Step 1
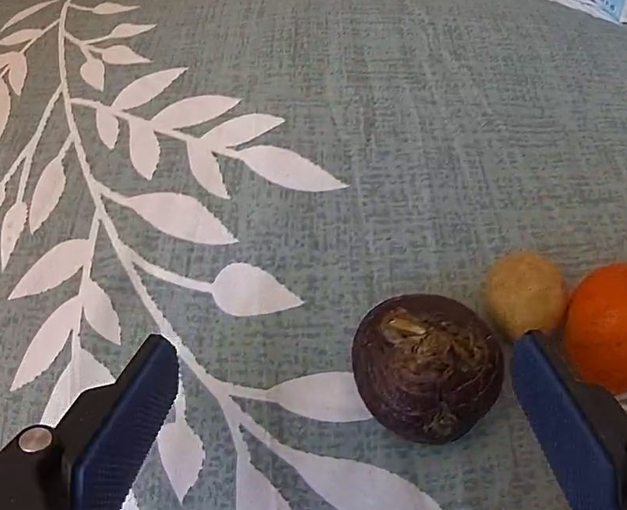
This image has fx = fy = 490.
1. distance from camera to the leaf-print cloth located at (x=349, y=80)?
0.202 meters
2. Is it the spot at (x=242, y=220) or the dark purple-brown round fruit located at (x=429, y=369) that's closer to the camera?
The dark purple-brown round fruit located at (x=429, y=369)
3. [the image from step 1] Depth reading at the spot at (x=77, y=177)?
0.178 meters
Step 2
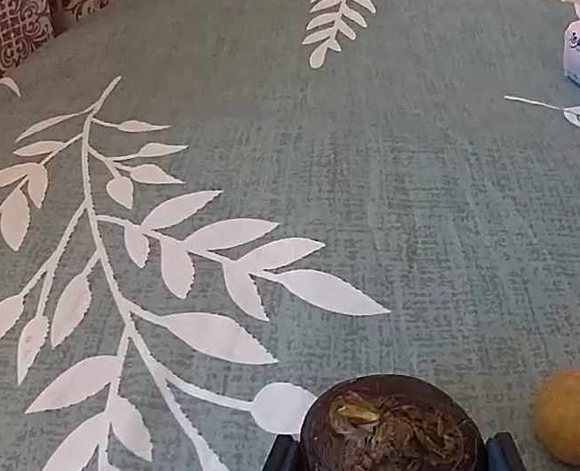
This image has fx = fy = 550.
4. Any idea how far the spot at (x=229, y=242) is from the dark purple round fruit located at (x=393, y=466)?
0.138 meters
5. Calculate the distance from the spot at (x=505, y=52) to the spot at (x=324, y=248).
0.263 meters
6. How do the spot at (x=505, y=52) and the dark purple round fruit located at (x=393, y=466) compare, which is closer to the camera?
The dark purple round fruit located at (x=393, y=466)
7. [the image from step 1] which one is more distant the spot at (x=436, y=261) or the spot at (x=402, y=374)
The spot at (x=436, y=261)
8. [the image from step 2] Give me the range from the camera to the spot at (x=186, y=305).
0.198 meters
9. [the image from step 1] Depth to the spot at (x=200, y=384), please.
0.137 meters
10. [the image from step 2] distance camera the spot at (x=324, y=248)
0.217 meters
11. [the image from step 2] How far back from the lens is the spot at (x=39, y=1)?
0.472 meters
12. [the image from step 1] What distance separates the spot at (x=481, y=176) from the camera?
0.174 meters
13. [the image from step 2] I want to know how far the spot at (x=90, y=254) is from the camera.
0.223 meters
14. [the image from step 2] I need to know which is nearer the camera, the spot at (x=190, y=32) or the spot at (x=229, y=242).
The spot at (x=229, y=242)
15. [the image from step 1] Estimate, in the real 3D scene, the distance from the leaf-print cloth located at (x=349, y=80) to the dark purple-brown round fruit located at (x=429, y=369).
0.136 meters
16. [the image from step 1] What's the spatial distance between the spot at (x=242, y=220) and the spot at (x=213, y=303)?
0.032 meters
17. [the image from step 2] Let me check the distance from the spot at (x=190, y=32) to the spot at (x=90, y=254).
0.265 meters
